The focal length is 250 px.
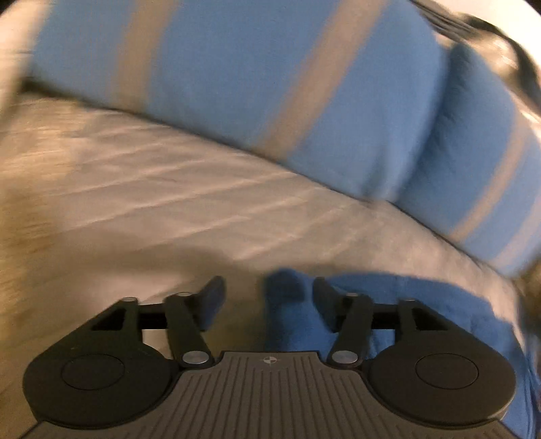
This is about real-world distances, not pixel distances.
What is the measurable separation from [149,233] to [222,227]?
76mm

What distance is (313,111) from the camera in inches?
10.81

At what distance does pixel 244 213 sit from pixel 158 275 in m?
0.121

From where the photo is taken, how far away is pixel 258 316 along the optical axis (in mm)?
211

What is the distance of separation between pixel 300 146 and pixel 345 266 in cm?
16.2

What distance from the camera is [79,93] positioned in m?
0.213

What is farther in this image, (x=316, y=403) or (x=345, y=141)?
(x=345, y=141)

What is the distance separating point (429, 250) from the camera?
0.405 meters

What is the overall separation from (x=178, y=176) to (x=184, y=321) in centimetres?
22.9

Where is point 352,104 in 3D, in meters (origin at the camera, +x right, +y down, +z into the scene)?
(0.101, -0.151, 0.271)

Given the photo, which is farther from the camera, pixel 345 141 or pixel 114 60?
pixel 345 141

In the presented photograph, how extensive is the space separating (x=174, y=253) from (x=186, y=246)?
0.015 metres

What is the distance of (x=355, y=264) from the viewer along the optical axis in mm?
303

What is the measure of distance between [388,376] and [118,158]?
31.3 centimetres

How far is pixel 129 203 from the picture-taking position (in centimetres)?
22.8

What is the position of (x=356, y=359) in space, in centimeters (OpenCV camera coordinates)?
(2.4, 3.7, 6.0)

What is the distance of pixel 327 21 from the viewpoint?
208 millimetres

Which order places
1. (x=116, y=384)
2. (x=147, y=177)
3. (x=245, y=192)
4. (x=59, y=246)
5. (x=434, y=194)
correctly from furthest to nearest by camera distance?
(x=434, y=194)
(x=245, y=192)
(x=147, y=177)
(x=59, y=246)
(x=116, y=384)

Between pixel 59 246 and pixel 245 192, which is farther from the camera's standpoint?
pixel 245 192

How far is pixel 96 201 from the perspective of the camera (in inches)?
8.33

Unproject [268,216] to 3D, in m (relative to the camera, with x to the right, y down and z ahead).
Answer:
(-0.001, -0.013, 0.293)

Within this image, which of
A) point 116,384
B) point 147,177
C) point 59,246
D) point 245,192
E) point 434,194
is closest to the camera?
point 116,384

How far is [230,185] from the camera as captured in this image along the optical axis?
29.6 cm
